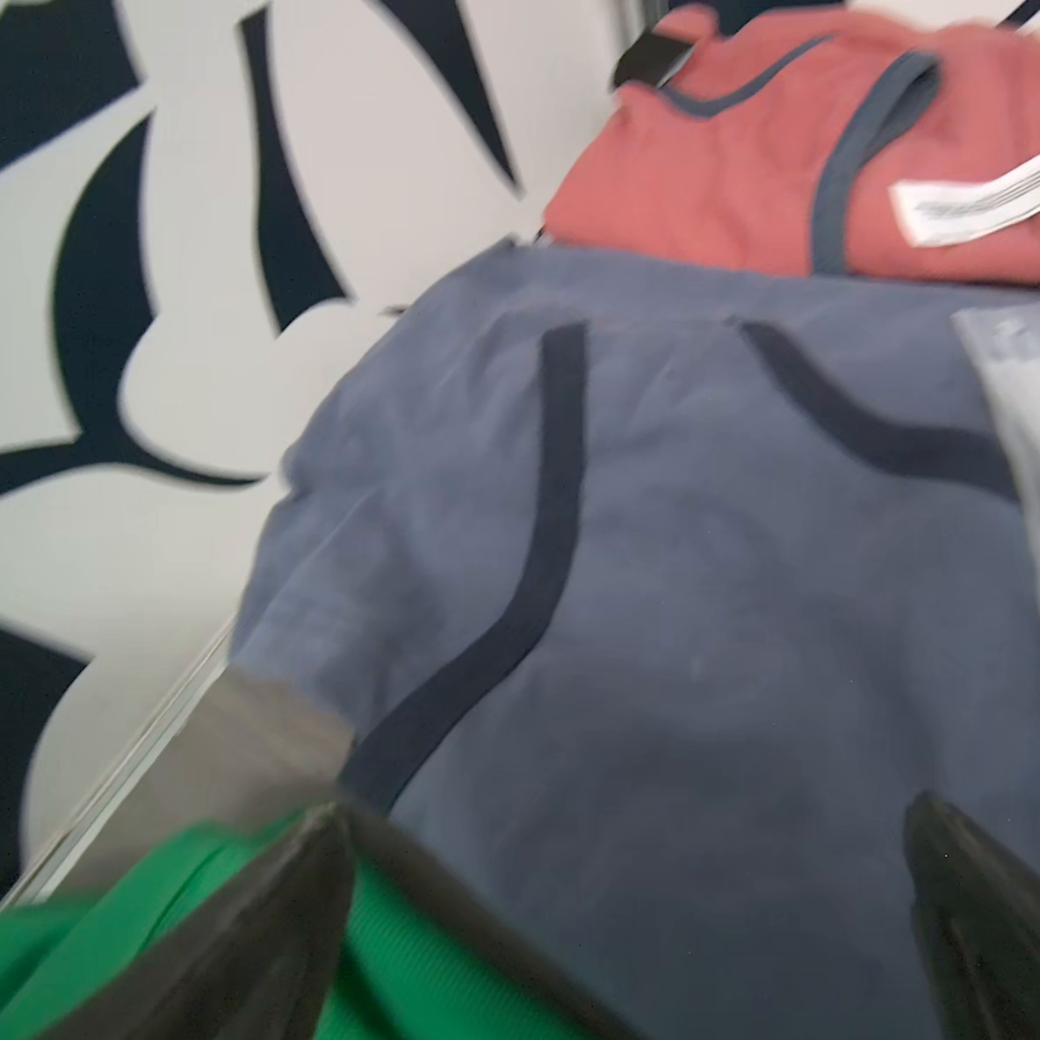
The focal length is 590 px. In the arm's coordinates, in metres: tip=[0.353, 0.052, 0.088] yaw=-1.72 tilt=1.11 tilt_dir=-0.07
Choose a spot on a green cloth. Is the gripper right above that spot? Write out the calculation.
Green cloth: at (3, 978)
Where the gripper would land: (645, 889)
Offset right in the picture ≈ -0.169 m
Offset up in the picture ≈ -0.016 m
Picture right, in the arm's axes = (cos(yaw), sin(yaw)) = (cos(-1.72), sin(-1.72)) = (-0.149, -0.989)
Picture up, in the arm's axes = (-sin(yaw), cos(yaw)) = (0.989, -0.149)
Move = offset right × picture right + offset up × picture up = -0.169 × (-0.149, -0.989) + (-0.016) × (0.989, -0.149) = (0.009, 0.170) m
Target = tip + move = (0.353, 0.052) + (0.009, 0.170) = (0.362, 0.222) m
Distance to move = √(0.009² + 0.170²) = 0.170 m
Lined up (within 0.02 m)? 0.170 ≥ 0.02, so no
